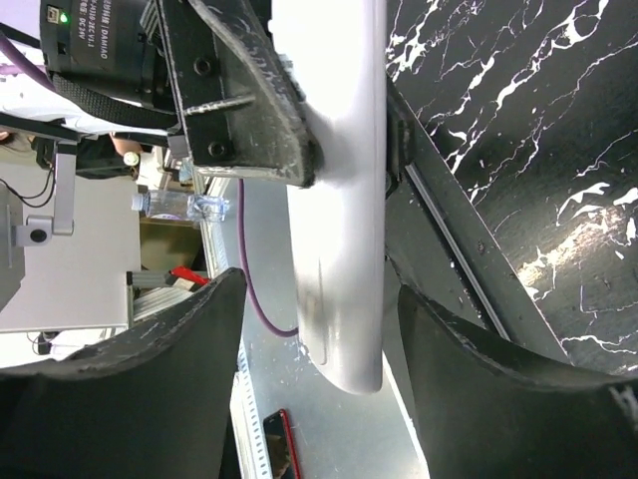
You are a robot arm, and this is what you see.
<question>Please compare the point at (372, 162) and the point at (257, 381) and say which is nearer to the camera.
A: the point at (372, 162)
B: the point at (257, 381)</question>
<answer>A</answer>
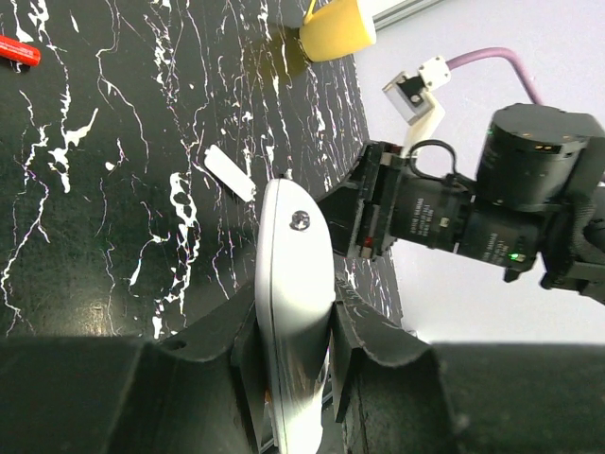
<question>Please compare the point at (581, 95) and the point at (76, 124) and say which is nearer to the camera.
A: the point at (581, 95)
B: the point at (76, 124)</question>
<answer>B</answer>
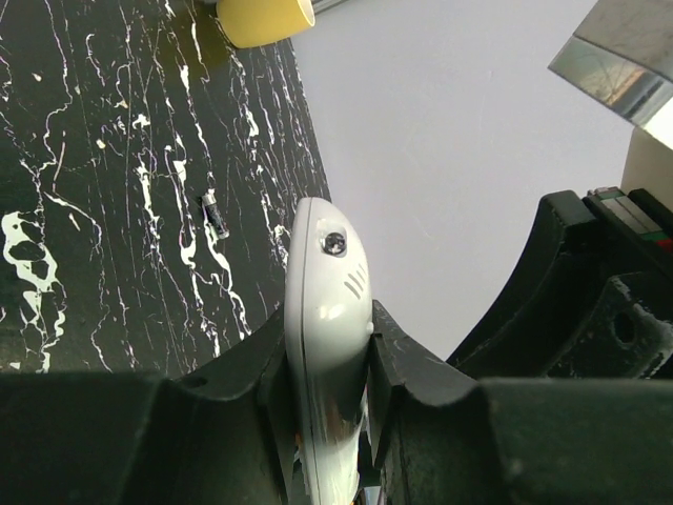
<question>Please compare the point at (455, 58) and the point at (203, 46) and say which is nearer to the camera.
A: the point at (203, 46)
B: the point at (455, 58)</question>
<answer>A</answer>
